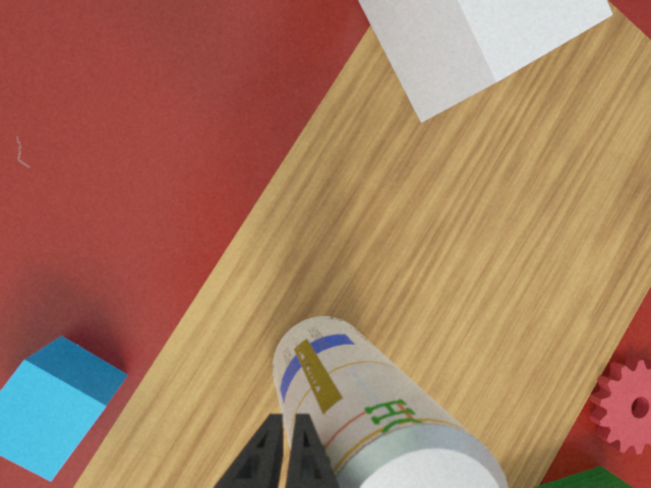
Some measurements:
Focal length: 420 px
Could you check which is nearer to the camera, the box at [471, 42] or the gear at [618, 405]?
The box, by the look of it.
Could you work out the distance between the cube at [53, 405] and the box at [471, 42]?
Approximately 22.5 cm.
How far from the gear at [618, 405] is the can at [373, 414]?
23.6 cm
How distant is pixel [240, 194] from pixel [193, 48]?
About 7.6 cm.
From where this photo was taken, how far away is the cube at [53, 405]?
Approximately 17.4 cm.
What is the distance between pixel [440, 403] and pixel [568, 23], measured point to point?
Looks like 20.3 cm.
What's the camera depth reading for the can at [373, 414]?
Estimated at 11.5 cm.
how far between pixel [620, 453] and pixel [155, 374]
Looks like 29.9 cm.
